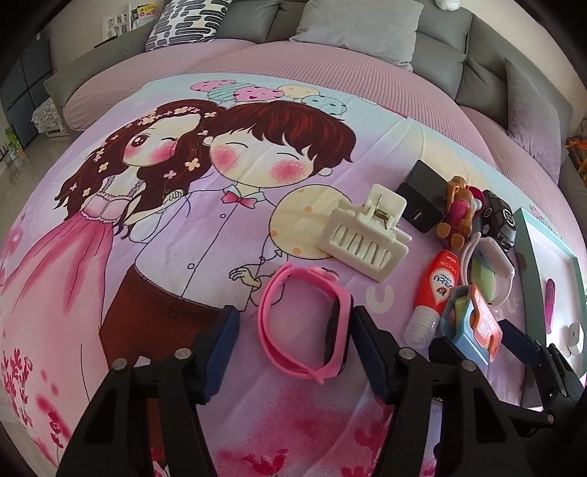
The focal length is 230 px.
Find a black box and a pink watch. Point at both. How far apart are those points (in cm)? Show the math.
Black box: at (422, 188), depth ~ 14.7 cm
Pink watch: at (323, 279), depth ~ 12.5 cm
Offset across the image ~ 10.4 cm
Depth offset = 14.7 - 12.5 = 2.2 cm
Straight-line distance = sqrt(offset across the image**2 + depth offset**2) = sqrt(10.4**2 + 2.2**2) = 10.6 cm
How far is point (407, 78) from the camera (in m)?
0.407
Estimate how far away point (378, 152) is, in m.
0.197
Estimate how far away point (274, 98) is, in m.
0.227
